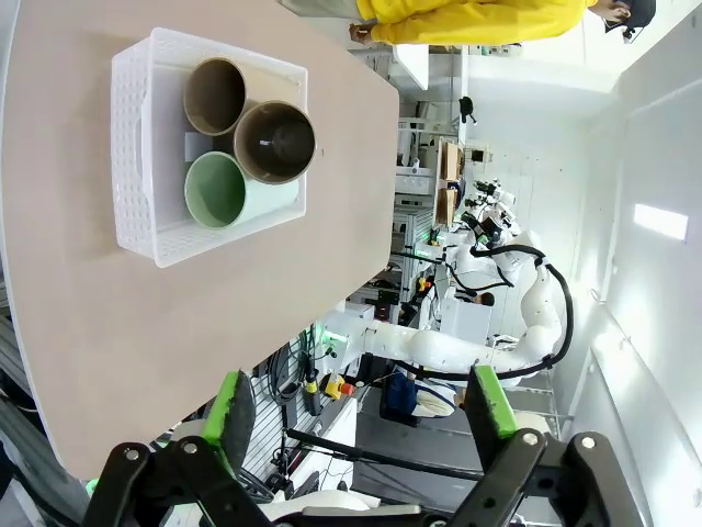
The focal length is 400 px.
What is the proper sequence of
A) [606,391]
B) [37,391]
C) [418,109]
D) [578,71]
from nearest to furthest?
[37,391], [606,391], [578,71], [418,109]

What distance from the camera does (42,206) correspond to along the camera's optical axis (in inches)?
10.39

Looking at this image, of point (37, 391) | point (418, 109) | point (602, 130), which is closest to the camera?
point (37, 391)

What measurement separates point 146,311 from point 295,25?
51.0 centimetres

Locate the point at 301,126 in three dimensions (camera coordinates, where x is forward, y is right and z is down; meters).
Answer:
(0.415, -0.054, -0.156)

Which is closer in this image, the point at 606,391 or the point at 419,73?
the point at 419,73

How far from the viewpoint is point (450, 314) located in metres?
2.725

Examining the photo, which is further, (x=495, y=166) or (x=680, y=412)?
(x=495, y=166)

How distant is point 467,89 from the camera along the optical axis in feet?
12.357

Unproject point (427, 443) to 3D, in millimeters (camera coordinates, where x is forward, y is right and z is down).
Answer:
(3274, 681, 1548)

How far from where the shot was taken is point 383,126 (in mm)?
1094

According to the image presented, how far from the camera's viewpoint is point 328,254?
852mm

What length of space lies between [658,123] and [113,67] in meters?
3.076

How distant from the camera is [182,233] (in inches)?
17.32

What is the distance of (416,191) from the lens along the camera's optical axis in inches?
159.62

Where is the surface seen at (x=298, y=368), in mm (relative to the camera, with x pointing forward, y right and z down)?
(1122, -150, 287)

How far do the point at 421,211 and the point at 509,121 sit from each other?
254.0 centimetres

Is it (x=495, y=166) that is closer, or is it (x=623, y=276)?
(x=623, y=276)

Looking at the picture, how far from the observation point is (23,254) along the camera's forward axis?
25.2cm

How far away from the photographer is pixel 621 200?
111.23 inches

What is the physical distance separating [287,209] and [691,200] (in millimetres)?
2347

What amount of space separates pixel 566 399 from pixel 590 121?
3.073 meters

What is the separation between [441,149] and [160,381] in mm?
2204
